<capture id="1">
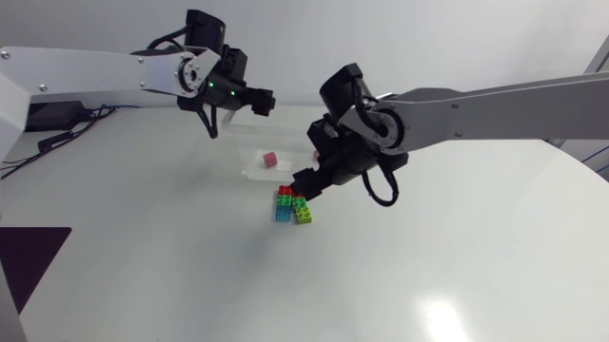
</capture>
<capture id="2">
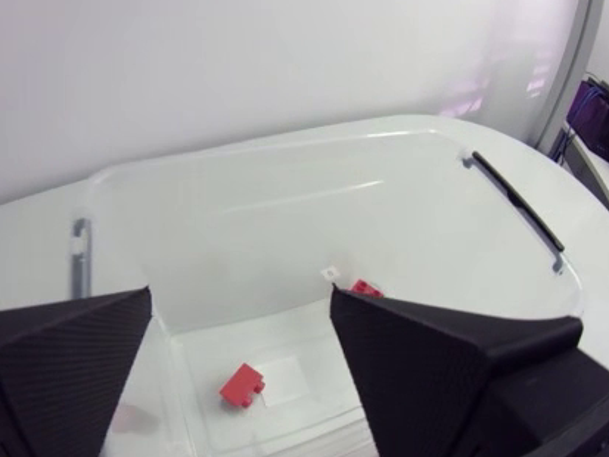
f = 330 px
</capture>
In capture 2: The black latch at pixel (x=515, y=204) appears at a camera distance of 208 millimetres.
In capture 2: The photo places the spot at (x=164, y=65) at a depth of 367 millimetres.
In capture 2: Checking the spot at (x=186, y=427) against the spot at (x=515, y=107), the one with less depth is the spot at (x=186, y=427).
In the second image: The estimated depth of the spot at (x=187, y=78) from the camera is 401 millimetres.
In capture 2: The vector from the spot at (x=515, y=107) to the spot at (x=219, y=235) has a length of 1302 millimetres.
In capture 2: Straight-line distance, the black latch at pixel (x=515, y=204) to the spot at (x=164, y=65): 416 millimetres.
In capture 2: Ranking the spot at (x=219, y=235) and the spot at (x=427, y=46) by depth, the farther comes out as the spot at (x=427, y=46).
